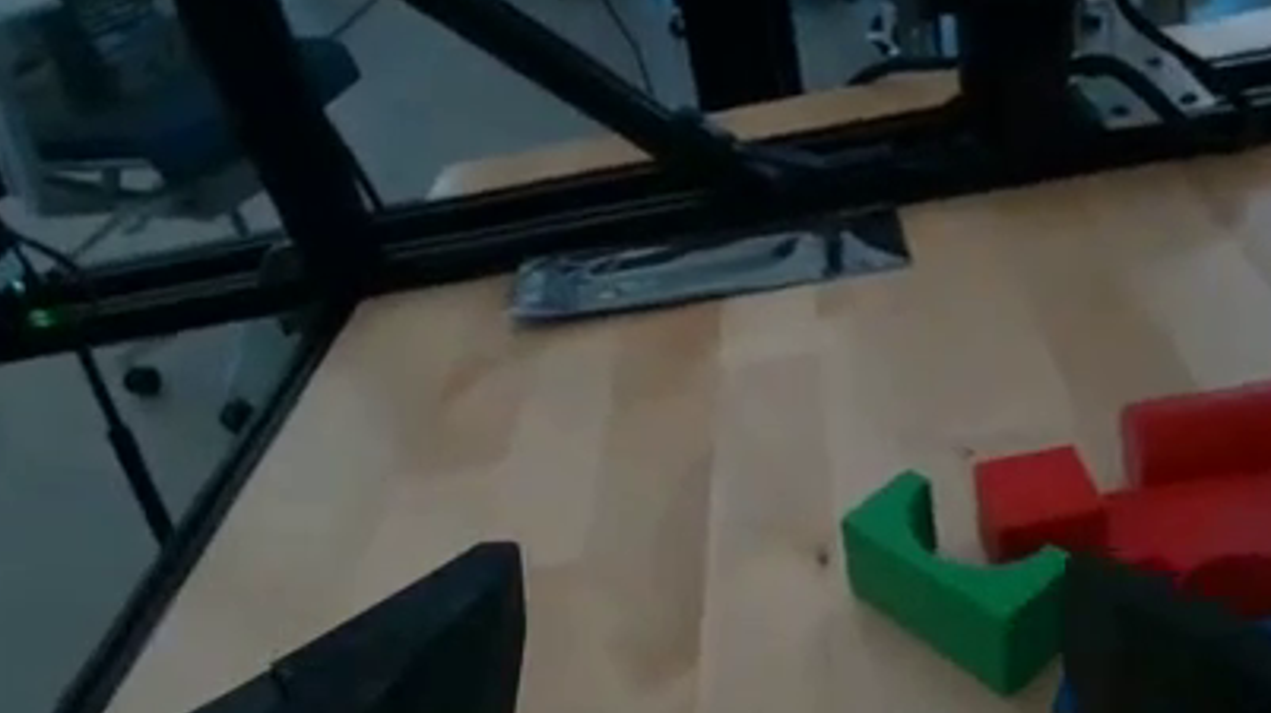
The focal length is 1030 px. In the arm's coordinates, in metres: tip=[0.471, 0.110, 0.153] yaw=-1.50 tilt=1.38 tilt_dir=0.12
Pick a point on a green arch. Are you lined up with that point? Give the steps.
Green arch: pixel (955, 587)
Going straight down, the gripper lands: below the image
Offset right in the image: about 0.033 m
Offset up in the image: about 0.122 m
Image right, in the arm's axes = (cos(yaw), sin(yaw)) = (cos(-1.50), sin(-1.50)) = (0.071, -0.997)
Image up, in the arm's axes = (-sin(yaw), cos(yaw)) = (0.997, 0.071)
Move = offset right * image right + offset up * image up = 0.033 * (0.071, -0.997) + 0.122 * (0.997, 0.071) = (0.124, -0.024) m
Goal = tip + move = (0.471, 0.110) + (0.124, -0.024) = (0.595, 0.086) m
Length of the move = sqrt(0.124^2 + (-0.024)^2) = 0.126 m
Lined up (within 0.02 m)? 0.126 >= 0.02, so no
